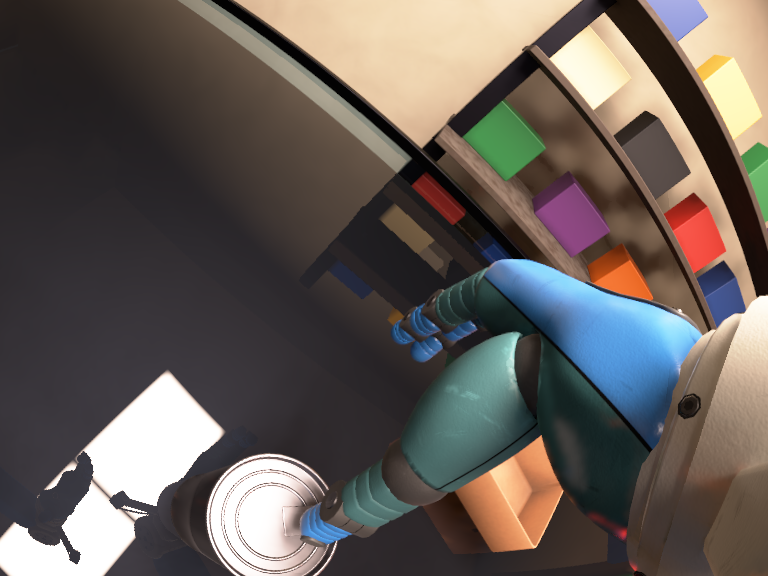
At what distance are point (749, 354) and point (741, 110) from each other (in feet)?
5.597

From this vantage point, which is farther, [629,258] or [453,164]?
[453,164]

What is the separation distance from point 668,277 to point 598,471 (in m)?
2.711

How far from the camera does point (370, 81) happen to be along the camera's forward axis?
187.4cm

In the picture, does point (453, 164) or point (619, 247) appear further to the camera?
point (453, 164)

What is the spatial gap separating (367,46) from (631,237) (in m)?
1.946

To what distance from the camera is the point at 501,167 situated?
1.347 m

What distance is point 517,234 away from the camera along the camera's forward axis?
7.197 ft

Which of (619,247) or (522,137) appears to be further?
(619,247)

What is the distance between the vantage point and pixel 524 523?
14.42 inches

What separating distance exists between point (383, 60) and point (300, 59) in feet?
4.461

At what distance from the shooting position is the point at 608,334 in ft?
0.203

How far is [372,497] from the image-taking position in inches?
3.88

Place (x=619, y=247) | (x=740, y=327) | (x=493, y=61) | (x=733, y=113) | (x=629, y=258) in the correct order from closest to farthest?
(x=740, y=327)
(x=733, y=113)
(x=629, y=258)
(x=619, y=247)
(x=493, y=61)

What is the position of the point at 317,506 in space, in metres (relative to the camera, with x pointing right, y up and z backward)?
(-0.024, -0.080, -0.118)

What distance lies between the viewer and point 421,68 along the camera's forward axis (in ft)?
5.755

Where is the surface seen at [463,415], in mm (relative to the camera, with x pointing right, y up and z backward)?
(19, -30, -81)

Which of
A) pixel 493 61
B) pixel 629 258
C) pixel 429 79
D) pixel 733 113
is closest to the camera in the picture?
pixel 733 113

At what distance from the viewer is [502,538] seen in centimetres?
32.8

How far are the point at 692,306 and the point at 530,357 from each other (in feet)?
9.698

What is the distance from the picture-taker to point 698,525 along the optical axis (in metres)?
0.027

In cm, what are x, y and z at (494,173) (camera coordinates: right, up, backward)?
(42.9, 44.5, -134.3)

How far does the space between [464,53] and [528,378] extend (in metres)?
2.040
